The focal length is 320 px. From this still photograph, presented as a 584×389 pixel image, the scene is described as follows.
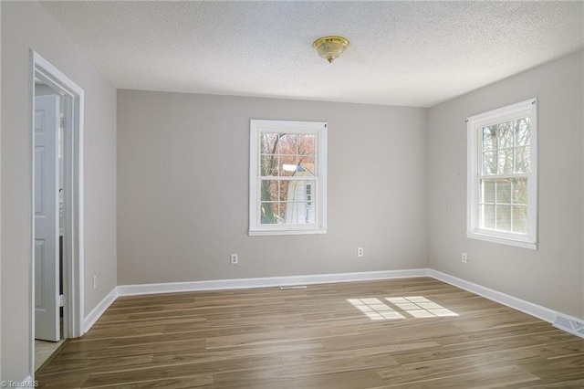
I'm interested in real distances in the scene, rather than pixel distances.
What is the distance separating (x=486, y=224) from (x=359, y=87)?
2247 millimetres

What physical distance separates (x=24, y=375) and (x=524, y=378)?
3.13 m

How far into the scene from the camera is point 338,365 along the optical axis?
2295 millimetres

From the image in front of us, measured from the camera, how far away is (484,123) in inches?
153

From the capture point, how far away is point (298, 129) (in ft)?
14.3

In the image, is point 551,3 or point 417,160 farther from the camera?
point 417,160

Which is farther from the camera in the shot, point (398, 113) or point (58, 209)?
point (398, 113)

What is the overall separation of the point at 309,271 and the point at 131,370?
253 cm

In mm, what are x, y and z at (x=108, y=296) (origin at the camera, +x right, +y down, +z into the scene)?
(-1999, 1106, 3506)

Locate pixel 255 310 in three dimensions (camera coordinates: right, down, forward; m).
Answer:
(-0.37, 1.21, 3.34)

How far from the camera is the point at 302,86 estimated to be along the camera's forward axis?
3.77 m

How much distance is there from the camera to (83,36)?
8.34ft

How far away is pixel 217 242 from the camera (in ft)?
13.4

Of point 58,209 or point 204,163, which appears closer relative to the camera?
point 58,209

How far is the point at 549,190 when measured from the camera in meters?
3.06

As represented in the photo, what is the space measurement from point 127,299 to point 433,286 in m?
3.78

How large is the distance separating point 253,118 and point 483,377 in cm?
350

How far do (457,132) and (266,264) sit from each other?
302 cm

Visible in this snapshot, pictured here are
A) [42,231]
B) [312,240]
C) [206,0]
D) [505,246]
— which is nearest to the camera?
[206,0]

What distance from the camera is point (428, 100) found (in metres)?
4.41

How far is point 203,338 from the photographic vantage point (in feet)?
8.93

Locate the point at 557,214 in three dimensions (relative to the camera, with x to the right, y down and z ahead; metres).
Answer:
(2.46, 0.18, 2.99)

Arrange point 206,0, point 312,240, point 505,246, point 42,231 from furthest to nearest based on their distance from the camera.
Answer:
point 312,240
point 505,246
point 42,231
point 206,0
